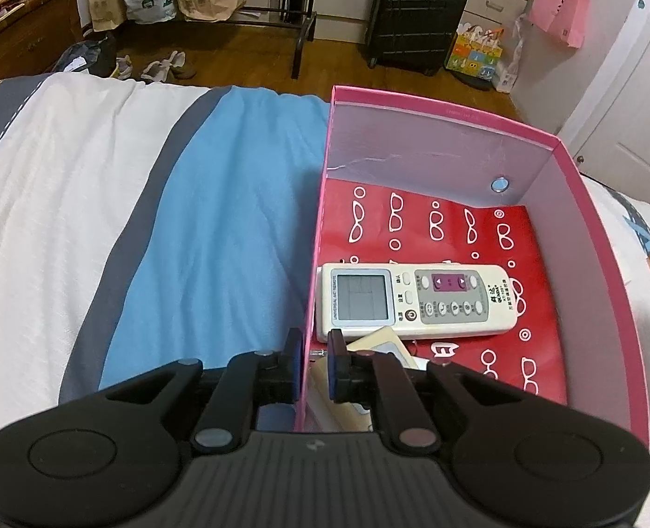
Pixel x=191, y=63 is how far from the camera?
Roughly 113.9 centimeters
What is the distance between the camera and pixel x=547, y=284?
Roughly 25.4 centimeters
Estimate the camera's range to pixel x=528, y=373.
Roughly 22.1 centimeters
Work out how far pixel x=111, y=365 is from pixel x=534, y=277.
Roughly 33.8 centimeters
